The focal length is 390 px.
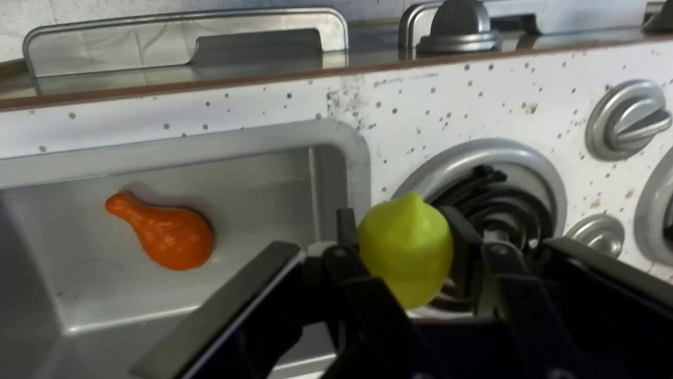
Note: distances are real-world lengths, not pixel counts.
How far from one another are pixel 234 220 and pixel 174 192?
0.159 feet

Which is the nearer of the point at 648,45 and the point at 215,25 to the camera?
the point at 648,45

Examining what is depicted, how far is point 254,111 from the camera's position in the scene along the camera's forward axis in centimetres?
20.9

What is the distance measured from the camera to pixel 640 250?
11.90 inches

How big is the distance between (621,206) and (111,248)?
14.82 inches

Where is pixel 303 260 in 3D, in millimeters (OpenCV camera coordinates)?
(-11, 23, 126)

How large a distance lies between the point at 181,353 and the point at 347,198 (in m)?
0.164

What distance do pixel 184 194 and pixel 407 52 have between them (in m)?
0.187

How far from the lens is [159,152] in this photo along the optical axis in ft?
0.674

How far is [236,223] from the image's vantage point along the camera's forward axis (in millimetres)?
303

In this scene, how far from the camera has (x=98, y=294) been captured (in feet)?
0.971

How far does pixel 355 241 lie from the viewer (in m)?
0.135

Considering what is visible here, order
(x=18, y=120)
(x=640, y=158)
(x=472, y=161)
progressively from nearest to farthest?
1. (x=18, y=120)
2. (x=472, y=161)
3. (x=640, y=158)

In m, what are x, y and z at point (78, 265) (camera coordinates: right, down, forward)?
(-0.189, 0.055, 0.284)

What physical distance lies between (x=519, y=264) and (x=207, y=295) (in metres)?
0.264

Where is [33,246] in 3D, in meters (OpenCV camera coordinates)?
(-0.212, 0.039, 0.270)

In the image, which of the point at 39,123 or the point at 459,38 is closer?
the point at 39,123

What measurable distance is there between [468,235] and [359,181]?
10.3 cm

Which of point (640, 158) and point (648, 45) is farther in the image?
point (640, 158)

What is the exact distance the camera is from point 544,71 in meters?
0.237

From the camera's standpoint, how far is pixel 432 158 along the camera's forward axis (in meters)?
0.247

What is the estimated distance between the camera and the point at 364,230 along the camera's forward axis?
0.483ft

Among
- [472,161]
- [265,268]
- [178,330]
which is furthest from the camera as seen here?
[472,161]
